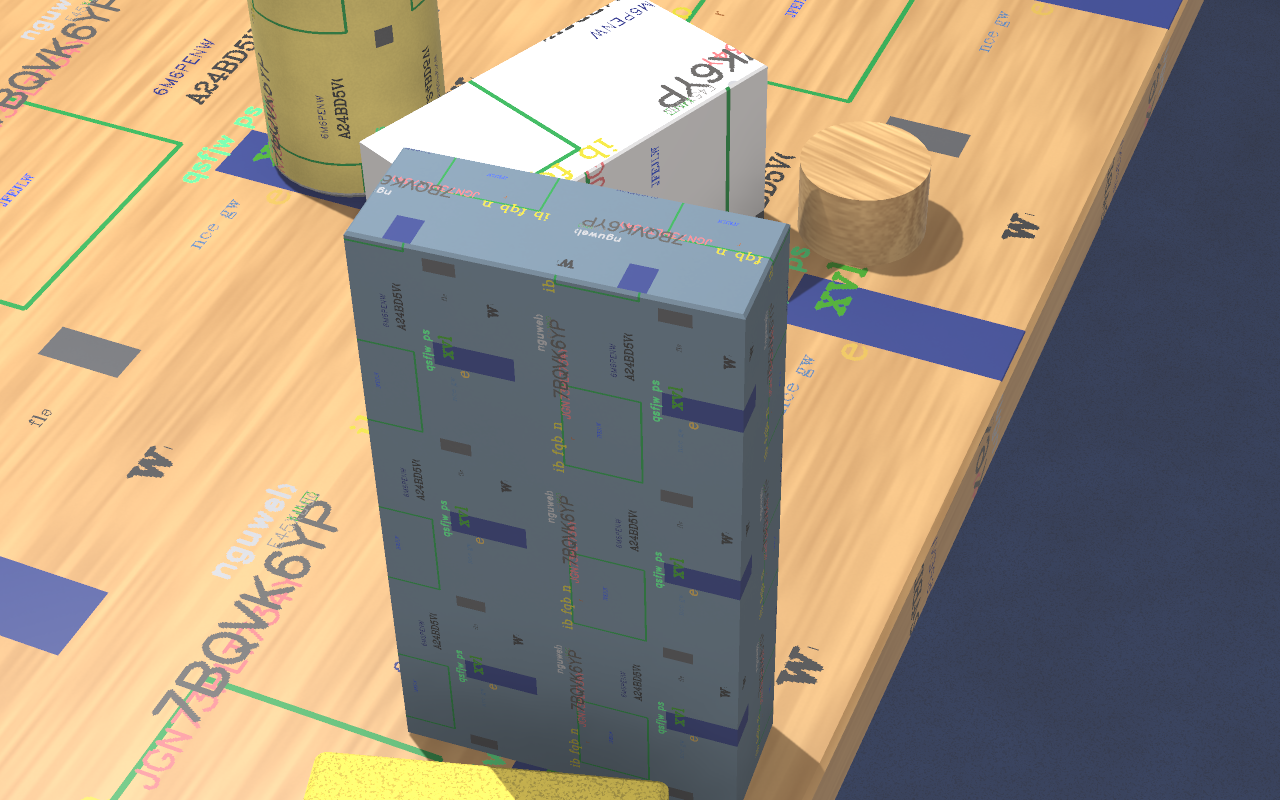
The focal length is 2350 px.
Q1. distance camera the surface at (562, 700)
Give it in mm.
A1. 636 mm

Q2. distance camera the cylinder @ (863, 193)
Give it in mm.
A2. 803 mm

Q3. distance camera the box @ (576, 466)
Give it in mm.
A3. 573 mm

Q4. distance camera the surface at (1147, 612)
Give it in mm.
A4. 1612 mm

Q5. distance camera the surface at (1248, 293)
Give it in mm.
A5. 1856 mm

